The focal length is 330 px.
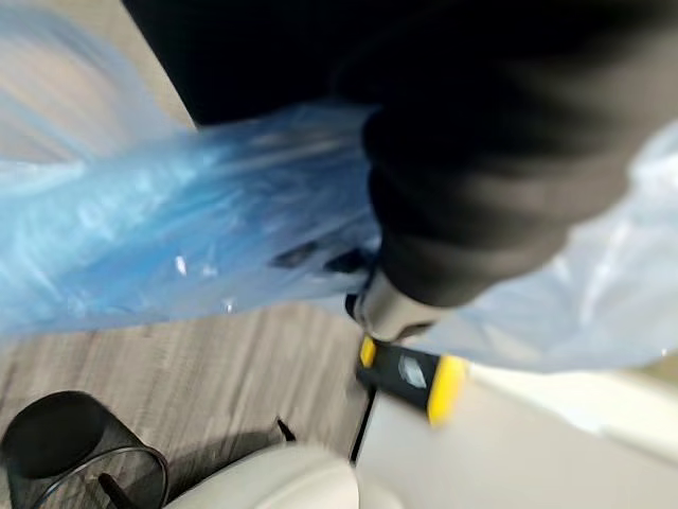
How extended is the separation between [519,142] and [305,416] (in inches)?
57.34

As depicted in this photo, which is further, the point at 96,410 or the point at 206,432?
the point at 206,432

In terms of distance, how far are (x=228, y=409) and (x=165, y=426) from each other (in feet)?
0.598

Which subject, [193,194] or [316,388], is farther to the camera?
[316,388]

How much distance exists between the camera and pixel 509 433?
1530 millimetres

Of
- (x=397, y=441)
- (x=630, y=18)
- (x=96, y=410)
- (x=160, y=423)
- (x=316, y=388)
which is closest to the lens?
(x=630, y=18)

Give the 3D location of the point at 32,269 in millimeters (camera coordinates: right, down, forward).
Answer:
(-97, -1, 103)

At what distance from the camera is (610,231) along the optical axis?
0.127 metres

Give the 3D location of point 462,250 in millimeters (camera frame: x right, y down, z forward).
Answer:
(19, -4, 54)

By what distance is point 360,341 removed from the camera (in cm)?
157.4

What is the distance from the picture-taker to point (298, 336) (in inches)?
45.64

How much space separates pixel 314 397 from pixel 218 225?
53.80 inches

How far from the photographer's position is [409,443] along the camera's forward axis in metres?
1.724

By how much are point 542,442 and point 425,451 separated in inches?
21.12

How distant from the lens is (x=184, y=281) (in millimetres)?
110

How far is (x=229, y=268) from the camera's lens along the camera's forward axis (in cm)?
11.3

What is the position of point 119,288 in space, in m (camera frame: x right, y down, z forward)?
(-0.073, 0.005, 0.107)

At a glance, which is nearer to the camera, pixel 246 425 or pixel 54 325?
pixel 54 325

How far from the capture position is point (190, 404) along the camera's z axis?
0.878 meters

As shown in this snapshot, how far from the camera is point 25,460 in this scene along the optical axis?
1.785 feet

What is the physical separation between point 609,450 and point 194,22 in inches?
73.07

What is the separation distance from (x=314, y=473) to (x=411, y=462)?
1070mm

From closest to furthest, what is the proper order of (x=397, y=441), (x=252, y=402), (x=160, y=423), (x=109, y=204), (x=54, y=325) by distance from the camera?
(x=109, y=204) < (x=54, y=325) < (x=160, y=423) < (x=252, y=402) < (x=397, y=441)
